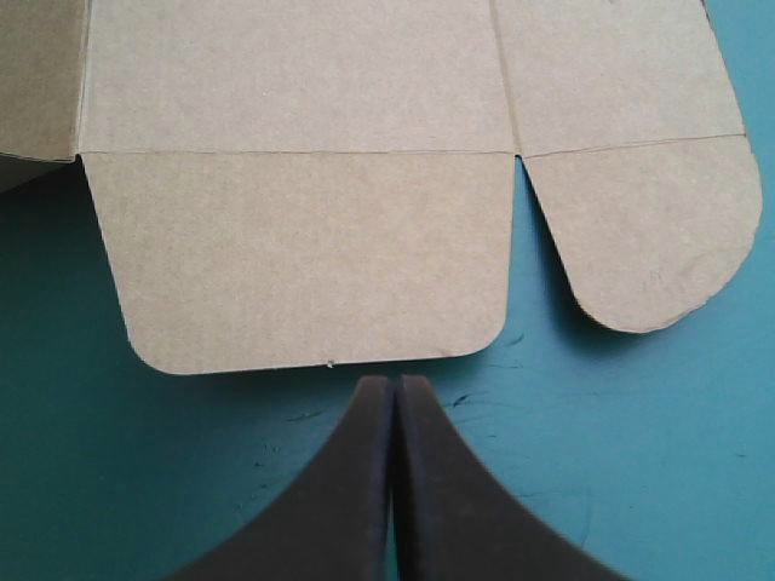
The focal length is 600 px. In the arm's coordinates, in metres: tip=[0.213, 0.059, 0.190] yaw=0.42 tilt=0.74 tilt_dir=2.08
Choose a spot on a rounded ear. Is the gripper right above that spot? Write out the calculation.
Rounded ear: pixel (654, 230)
Spot straight below the gripper: (410, 454)
Gap right in the picture ≈ 0.102 m
Gap up in the picture ≈ 0.090 m
Picture right, in the arm's axes = (cos(yaw), sin(yaw)) = (cos(0.42), sin(0.42)) = (0.913, 0.408)
Picture up, in the arm's axes = (-sin(yaw), cos(yaw)) = (-0.408, 0.913)
Move = gap right × picture right + gap up × picture up = 0.102 × (0.913, 0.408) + 0.090 × (-0.408, 0.913) = (0.056, 0.124) m
New position = tip + move = (0.213, 0.059) + (0.056, 0.124) = (0.269, 0.183) m
Distance to move = √(0.056² + 0.124²) = 0.136 m
Lined up (within 0.02 m)? 0.136 ≥ 0.02, so no
